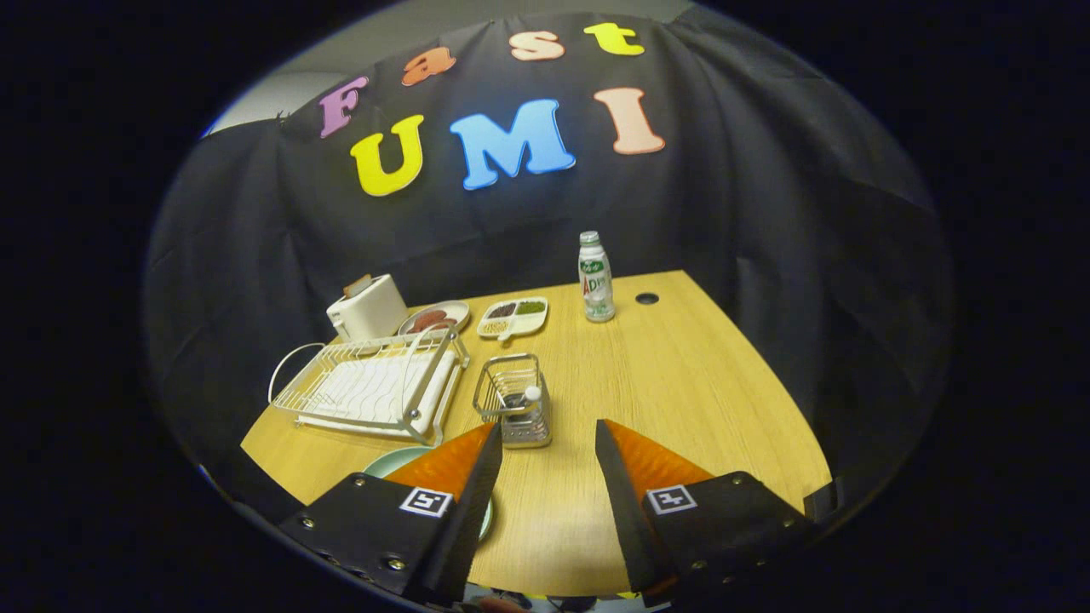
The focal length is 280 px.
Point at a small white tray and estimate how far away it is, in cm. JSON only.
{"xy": [524, 324], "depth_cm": 58.5}
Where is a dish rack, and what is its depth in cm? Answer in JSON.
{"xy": [372, 388], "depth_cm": 45.3}
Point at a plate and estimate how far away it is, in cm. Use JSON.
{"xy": [387, 462], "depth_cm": 25.2}
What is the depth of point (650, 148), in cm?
63.1
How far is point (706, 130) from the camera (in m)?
0.542
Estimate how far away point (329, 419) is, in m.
0.331
